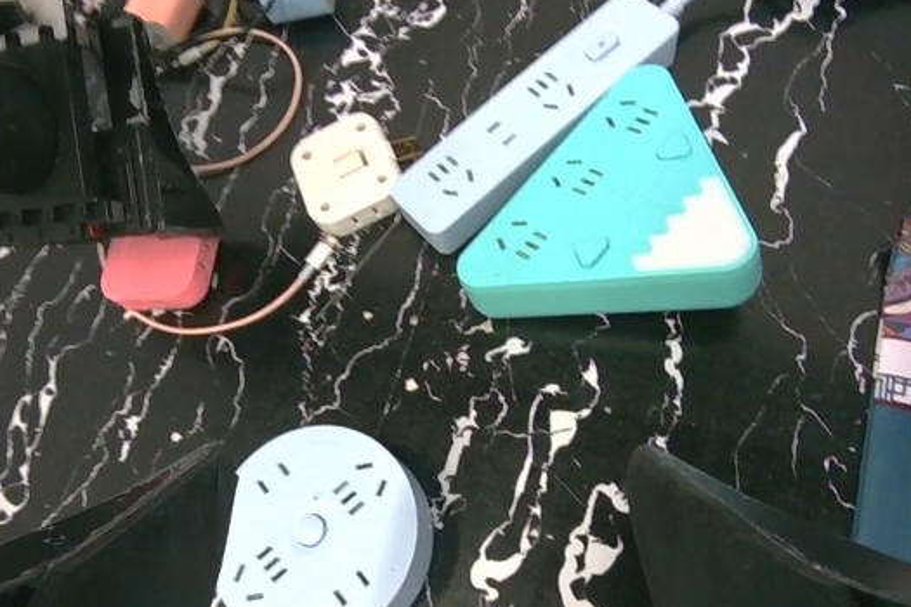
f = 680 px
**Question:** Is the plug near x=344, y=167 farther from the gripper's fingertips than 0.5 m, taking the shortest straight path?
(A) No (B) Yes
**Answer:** A

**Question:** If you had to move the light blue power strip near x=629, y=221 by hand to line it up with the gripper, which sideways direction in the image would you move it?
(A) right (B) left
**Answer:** B

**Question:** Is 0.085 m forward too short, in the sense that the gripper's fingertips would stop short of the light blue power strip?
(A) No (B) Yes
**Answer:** B

